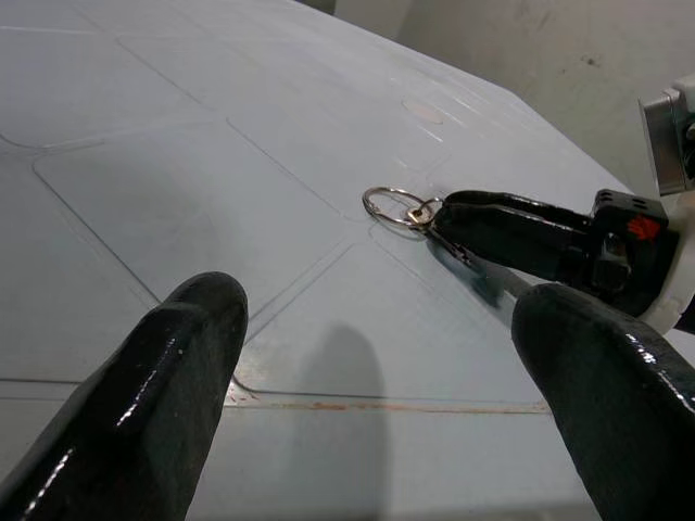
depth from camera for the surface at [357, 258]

20.4 cm

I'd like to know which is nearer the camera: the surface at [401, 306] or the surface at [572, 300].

The surface at [572, 300]

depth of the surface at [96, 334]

11.9 cm

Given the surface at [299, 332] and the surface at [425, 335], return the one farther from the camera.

The surface at [425, 335]

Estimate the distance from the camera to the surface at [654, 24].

87.0 cm

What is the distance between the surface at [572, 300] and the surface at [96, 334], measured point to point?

12.0 cm

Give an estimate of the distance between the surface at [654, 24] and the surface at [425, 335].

102.7 cm

